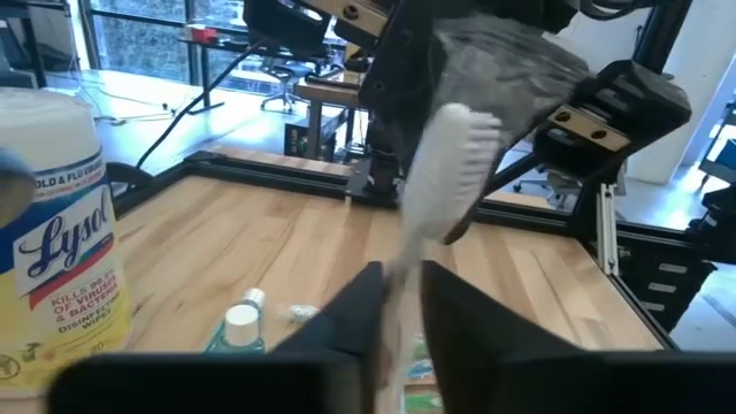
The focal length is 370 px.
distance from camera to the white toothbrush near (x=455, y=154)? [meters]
0.109 meters
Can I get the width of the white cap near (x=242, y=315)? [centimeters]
2.2 centimeters
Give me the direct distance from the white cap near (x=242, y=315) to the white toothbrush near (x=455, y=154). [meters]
0.217 meters
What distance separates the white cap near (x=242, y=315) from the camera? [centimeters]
26.7 centimeters
